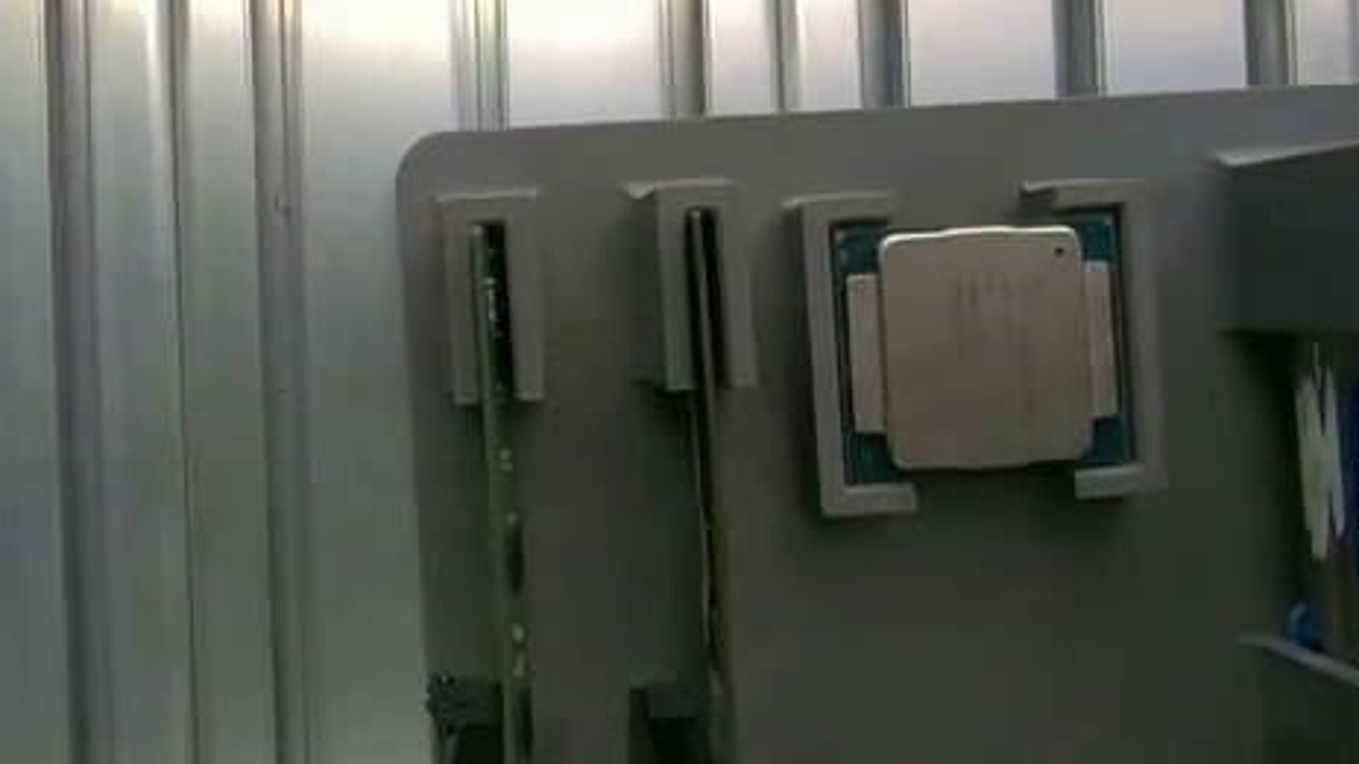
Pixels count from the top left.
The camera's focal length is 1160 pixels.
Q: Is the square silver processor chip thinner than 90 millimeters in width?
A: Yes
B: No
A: A: Yes
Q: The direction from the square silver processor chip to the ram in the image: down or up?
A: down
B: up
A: A: down
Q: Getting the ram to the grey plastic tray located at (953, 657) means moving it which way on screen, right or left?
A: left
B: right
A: B: right
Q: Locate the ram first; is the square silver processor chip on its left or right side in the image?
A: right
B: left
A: A: right
